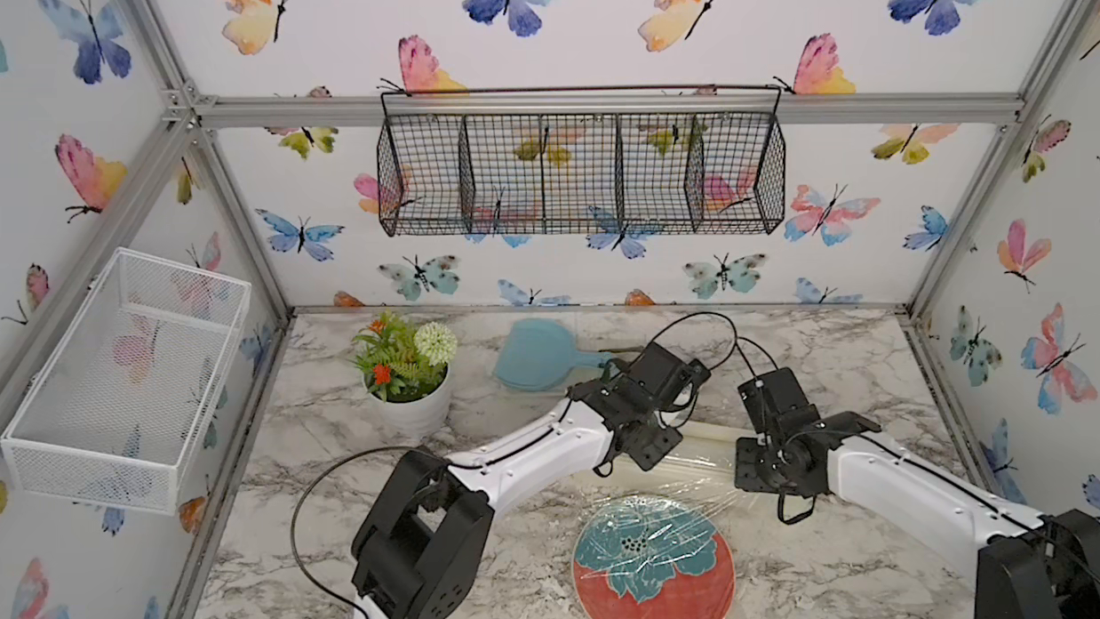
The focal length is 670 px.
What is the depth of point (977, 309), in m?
1.14
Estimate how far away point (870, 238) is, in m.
1.16
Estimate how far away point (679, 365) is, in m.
0.75
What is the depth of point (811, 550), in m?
0.94
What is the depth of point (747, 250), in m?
1.18
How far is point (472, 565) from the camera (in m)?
0.55
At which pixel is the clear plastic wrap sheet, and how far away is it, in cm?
(650, 574), 90.3 cm
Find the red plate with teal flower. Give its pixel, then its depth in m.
(651, 575), 0.903 m
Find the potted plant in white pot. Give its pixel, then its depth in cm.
(404, 366), 94.1 cm
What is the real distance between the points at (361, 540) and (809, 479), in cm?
43.0
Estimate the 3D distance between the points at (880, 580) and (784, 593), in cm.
13.8
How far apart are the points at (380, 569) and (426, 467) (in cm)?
9.8
